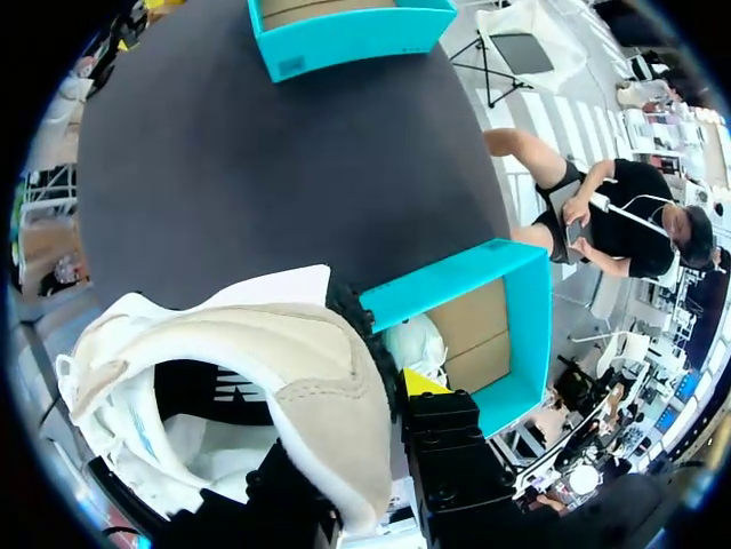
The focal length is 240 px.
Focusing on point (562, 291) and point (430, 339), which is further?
point (562, 291)

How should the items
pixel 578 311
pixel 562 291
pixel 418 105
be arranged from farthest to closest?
1. pixel 578 311
2. pixel 562 291
3. pixel 418 105

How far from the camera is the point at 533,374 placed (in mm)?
431

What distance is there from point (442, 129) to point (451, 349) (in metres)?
0.43

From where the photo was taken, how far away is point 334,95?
308mm

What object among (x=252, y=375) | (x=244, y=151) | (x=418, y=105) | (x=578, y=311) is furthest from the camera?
(x=578, y=311)

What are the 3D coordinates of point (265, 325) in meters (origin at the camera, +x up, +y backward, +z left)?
(-0.016, -0.077, 0.041)

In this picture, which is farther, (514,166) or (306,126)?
(514,166)

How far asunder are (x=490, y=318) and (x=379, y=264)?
269 millimetres

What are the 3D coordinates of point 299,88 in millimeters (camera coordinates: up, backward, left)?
(325, -291, 139)

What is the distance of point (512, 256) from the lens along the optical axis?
0.32m

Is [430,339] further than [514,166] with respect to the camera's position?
No

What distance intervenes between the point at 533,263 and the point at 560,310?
1.82 metres

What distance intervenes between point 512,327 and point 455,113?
0.46m

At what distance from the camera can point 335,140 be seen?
0.33 meters

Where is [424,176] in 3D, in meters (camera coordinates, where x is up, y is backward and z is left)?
(0.177, -0.376, -0.071)

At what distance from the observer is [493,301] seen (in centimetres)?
46.4

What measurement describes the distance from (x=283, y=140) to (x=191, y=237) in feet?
0.76

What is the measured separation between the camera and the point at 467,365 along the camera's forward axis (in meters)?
0.50

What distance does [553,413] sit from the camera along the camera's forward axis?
7.079 ft

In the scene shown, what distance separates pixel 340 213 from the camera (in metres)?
0.37

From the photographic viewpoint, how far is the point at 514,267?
29.8cm

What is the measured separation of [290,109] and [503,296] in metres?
0.54
